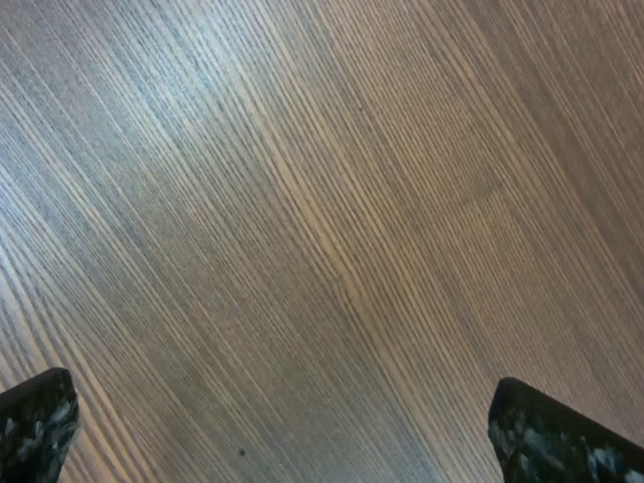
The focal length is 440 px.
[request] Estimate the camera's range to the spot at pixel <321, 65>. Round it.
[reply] 21 cm.
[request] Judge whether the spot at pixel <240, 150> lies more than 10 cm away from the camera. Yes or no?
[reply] Yes.
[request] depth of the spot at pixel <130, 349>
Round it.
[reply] 20 cm.
